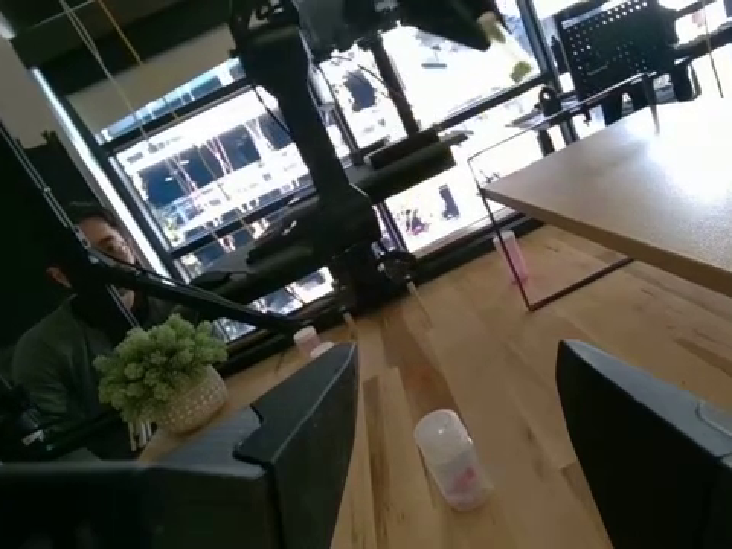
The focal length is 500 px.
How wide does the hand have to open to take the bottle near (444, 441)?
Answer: 3 cm
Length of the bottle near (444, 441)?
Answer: 7 cm
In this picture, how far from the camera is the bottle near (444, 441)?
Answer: 32 cm
